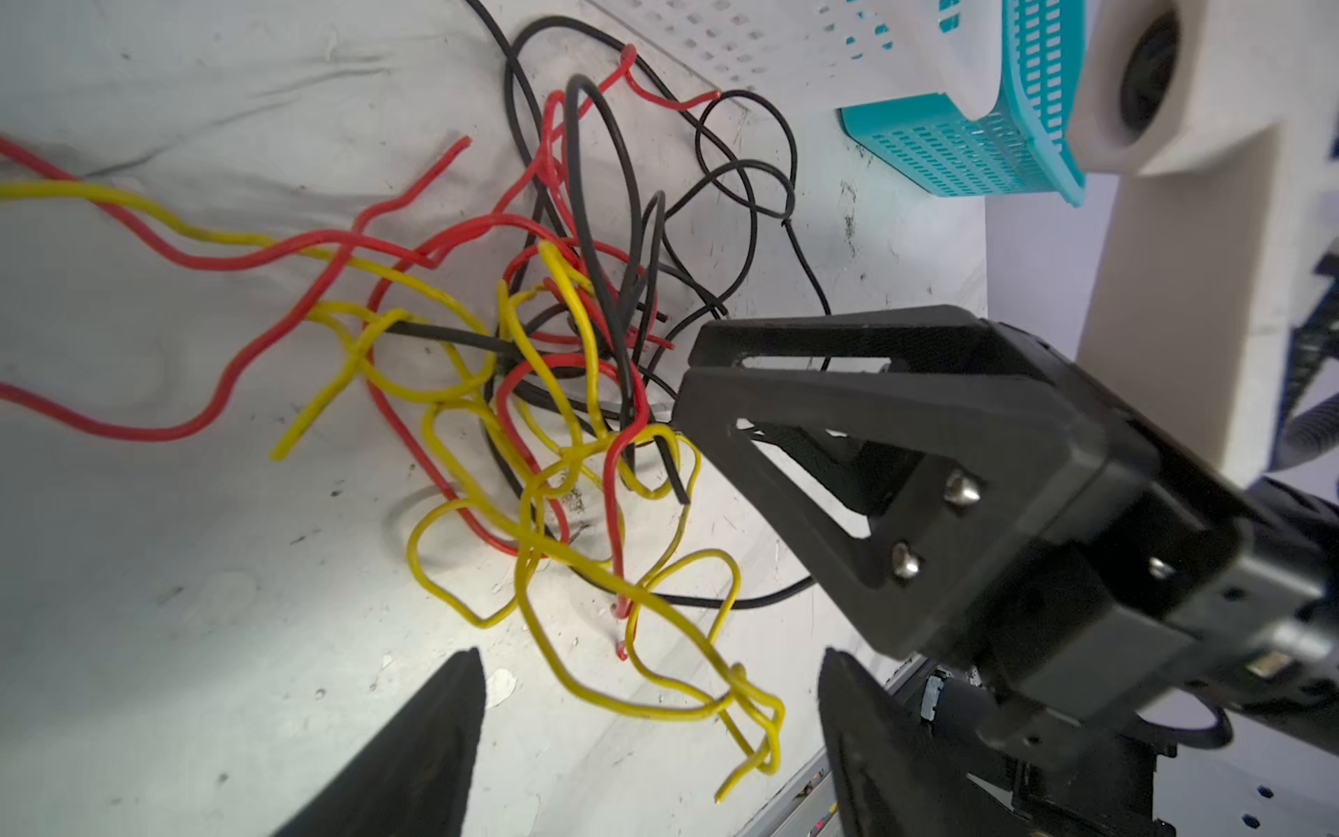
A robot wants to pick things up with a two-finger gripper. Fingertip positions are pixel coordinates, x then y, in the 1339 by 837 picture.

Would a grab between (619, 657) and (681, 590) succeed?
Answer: Yes

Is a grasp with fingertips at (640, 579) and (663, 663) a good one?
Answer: No

